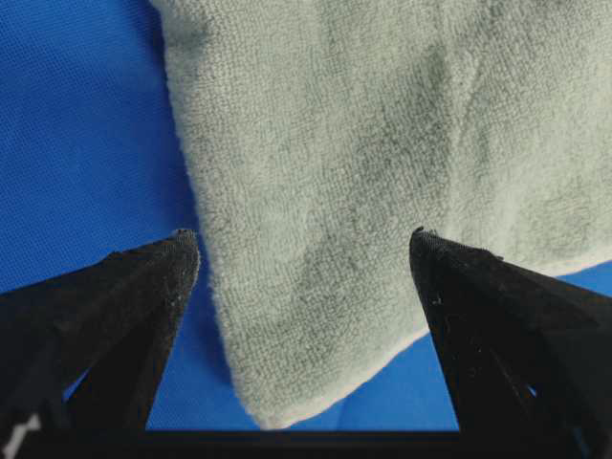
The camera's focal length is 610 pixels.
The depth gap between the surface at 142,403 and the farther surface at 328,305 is 132 mm.
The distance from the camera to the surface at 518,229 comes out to 280 mm.
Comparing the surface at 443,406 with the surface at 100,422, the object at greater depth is the surface at 443,406.
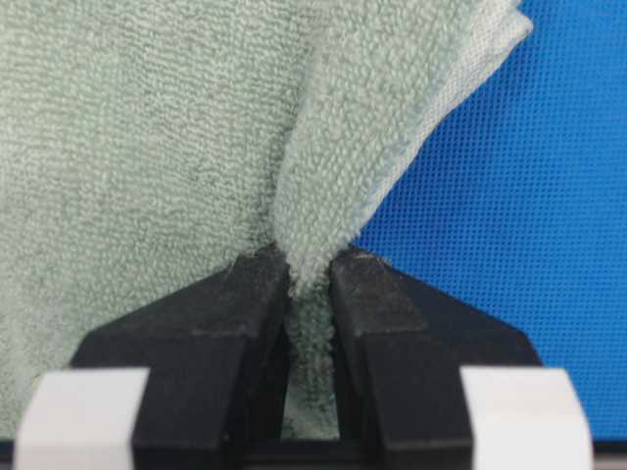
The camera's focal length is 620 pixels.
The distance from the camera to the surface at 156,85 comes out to 147 mm.
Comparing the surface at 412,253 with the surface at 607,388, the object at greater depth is the surface at 412,253.
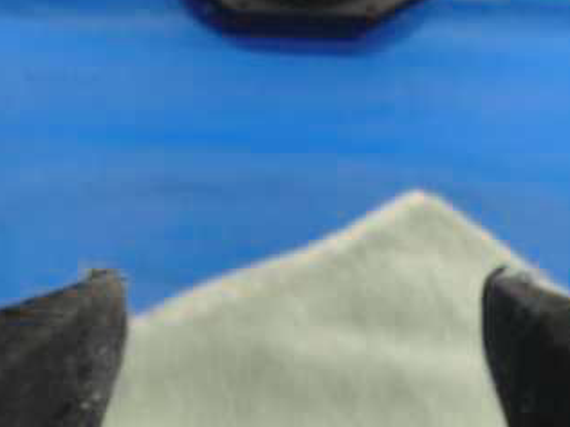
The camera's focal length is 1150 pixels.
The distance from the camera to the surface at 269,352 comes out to 464 mm.
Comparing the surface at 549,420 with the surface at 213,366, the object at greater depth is the surface at 213,366.
